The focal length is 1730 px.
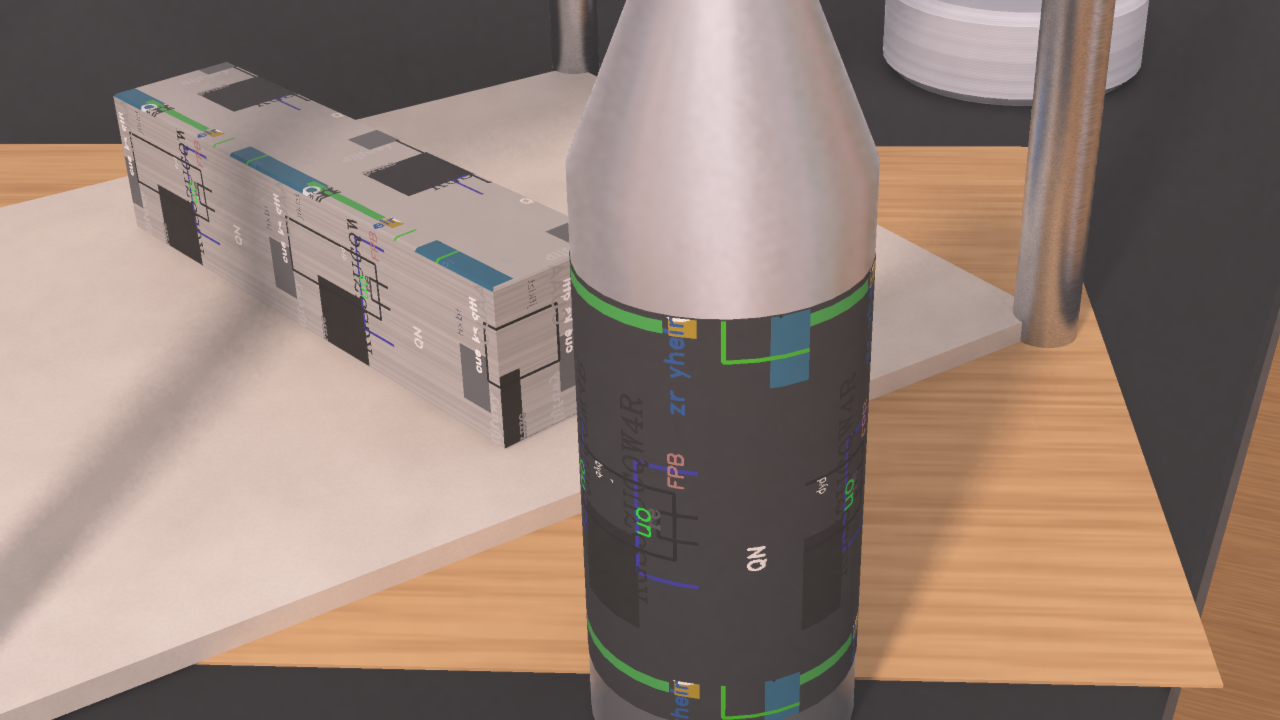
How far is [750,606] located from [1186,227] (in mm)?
287

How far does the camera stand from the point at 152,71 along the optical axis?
0.682 m

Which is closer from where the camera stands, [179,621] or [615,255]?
[615,255]

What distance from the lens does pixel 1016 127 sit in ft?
2.005

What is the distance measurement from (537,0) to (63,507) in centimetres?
40.2

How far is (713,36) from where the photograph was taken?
26.6cm

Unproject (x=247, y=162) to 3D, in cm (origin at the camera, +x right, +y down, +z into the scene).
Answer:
(-10.6, -5.3, 46.9)

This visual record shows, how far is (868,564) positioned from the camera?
388 millimetres

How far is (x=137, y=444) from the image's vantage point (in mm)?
428

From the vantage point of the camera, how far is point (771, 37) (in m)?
0.268

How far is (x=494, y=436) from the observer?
0.423m

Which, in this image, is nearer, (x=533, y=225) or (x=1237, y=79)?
(x=533, y=225)

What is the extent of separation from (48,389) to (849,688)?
0.234 m

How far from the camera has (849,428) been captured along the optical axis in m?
0.302

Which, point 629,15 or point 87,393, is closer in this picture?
point 629,15

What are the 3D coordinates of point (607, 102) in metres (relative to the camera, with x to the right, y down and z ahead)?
(-0.005, -0.041, 0.279)

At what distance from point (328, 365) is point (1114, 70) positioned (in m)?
0.323
